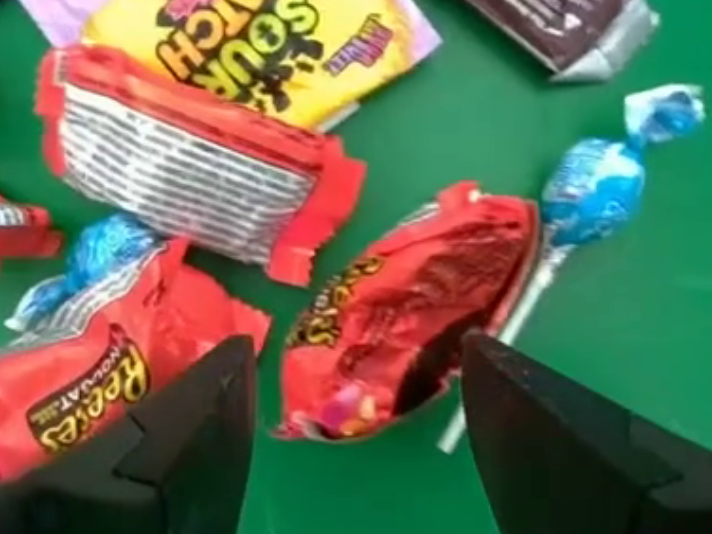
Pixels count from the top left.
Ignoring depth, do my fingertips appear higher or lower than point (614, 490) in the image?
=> The fingertips are higher in the image.
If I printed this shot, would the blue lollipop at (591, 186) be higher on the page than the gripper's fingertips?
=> Yes.
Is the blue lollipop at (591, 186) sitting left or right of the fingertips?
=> Horizontally, the blue lollipop at (591, 186) is offset from the gripper to the right.
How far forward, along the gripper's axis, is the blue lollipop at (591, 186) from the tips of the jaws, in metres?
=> Moving straight along its axis, the tool tip reaches the level of the blue lollipop at (591, 186) after 0.031 metres.
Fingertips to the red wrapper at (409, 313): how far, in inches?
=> Straight-line range from the fingertips to the red wrapper at (409, 313): 0.5 inches.
